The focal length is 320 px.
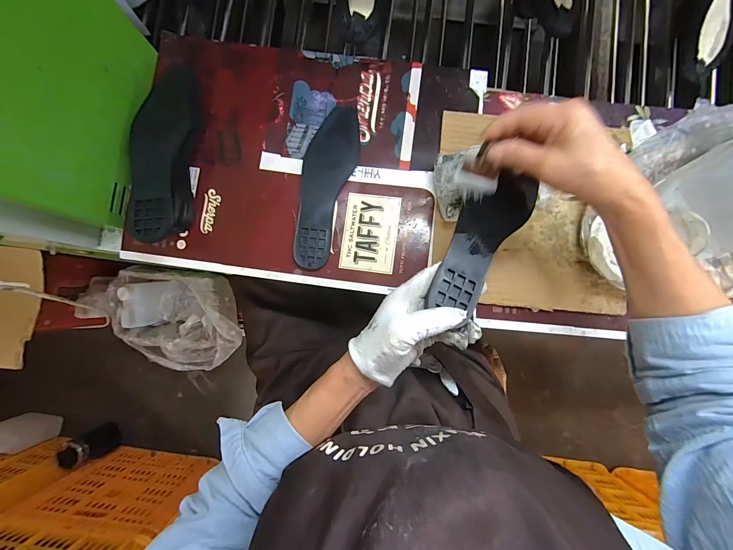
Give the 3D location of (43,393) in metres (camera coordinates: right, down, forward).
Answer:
(-1.255, 0.460, 1.229)

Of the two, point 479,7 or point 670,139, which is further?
point 479,7

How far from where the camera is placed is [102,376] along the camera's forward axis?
1294 millimetres

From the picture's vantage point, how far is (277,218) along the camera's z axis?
43.0cm

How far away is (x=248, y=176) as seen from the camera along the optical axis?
437 millimetres

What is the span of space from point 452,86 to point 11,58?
0.475 metres

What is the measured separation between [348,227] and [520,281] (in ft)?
0.782

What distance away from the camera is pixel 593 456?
1.160m

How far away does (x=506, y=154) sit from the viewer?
0.299 metres

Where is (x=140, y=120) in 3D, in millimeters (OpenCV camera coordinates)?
(-290, -198, 406)

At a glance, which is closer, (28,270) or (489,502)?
(489,502)

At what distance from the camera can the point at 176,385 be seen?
1.319 meters

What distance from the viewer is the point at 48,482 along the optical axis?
973 mm

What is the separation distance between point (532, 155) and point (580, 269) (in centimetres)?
21.9

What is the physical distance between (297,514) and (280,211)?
33.6 centimetres

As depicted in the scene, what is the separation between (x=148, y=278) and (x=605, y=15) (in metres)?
1.463

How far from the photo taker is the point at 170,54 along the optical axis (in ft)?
1.492

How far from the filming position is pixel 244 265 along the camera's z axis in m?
0.429

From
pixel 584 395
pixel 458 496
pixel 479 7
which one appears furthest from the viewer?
pixel 584 395

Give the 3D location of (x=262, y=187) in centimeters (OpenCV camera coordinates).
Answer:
(-14.2, -12.1, 43.4)

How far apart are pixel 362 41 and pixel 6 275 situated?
43.27 inches

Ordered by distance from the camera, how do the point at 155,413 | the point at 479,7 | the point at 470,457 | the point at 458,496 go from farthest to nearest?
the point at 155,413 > the point at 479,7 > the point at 470,457 > the point at 458,496
